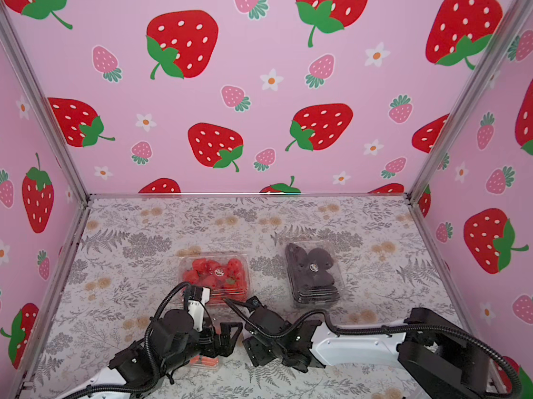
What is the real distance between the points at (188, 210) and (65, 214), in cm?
43.7
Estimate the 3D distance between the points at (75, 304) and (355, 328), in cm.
76.2
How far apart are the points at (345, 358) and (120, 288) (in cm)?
66.6
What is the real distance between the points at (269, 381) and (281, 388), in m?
0.031
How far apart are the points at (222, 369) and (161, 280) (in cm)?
31.6
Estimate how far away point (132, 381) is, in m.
0.575
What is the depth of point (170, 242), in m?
1.112
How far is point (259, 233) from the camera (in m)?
1.137
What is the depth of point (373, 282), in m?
1.020
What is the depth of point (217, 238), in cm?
112.3
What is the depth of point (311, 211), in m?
1.197
